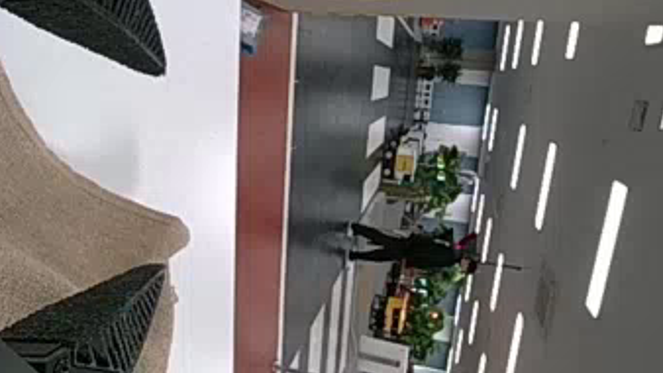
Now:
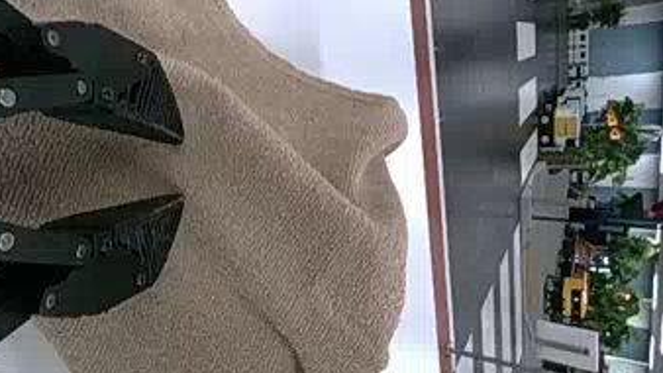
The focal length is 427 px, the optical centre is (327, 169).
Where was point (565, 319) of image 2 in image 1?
[386, 334]
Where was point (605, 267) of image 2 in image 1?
[422, 289]
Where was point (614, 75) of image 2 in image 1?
[448, 124]
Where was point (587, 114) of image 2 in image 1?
[423, 154]
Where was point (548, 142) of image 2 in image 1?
[389, 175]
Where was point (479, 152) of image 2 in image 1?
[326, 179]
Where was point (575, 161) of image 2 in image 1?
[409, 195]
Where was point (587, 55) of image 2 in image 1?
[430, 103]
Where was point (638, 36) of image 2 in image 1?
[468, 94]
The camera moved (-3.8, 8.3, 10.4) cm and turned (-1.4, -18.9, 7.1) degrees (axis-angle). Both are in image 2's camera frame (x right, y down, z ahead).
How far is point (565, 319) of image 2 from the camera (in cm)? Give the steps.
Match in image 1: (386, 334)
Lens distortion: small
Corrected for the turn = (386, 334) rotated by (1.4, 18.9, -7.1) degrees = (563, 322)
Parallax in y = 322 - 319 = 3 px, too small to triangulate
Estimated depth ≈ 862.1 cm
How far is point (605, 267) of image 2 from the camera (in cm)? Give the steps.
Match in image 1: (422, 289)
Lens distortion: small
Corrected for the turn = (422, 289) rotated by (1.4, 18.9, -7.1) degrees = (603, 271)
Parallax in y = 271 - 267 = 4 px, too small to triangulate
Estimated depth ≈ 1037.9 cm
